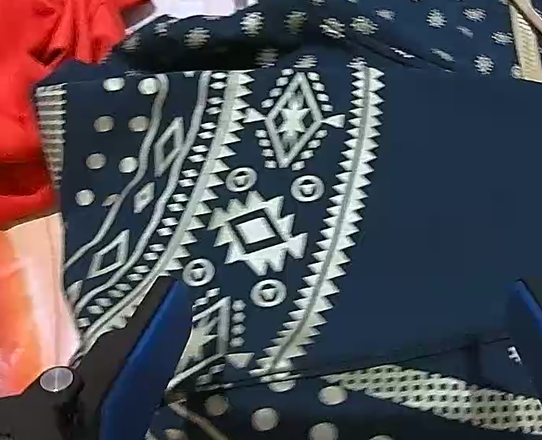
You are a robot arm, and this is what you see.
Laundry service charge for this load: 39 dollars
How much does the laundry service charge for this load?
39 dollars
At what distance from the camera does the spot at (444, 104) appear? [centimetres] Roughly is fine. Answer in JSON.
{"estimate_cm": 21}
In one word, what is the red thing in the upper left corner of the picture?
Fabric
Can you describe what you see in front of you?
A dark navy cloth with pale geometric patterns, including diamonds, dots and zigzag bands, fills most of the view. Bright red fabric lies at the upper left, with a pale orange and pink surface below it. Parts of your black and blue gripper show at the lower edges.
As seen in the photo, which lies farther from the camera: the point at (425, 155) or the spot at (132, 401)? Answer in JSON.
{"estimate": "point at (425, 155)"}
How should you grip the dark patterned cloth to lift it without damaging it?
Pinch a fold gently, without snagging.
